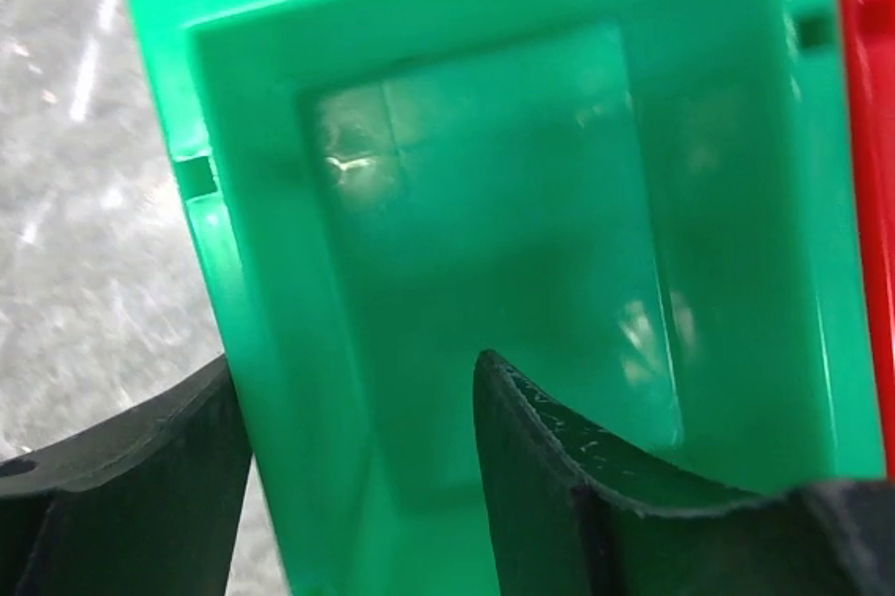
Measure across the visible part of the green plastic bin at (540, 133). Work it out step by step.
True size ~ 12.6 cm
Edges: (223, 333), (849, 177)
Apparent size = sqrt((849 - 223)**2 + (333 - 177)**2) = 645 px
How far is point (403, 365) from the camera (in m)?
0.193
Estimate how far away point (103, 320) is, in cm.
20.4
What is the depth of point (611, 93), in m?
0.177
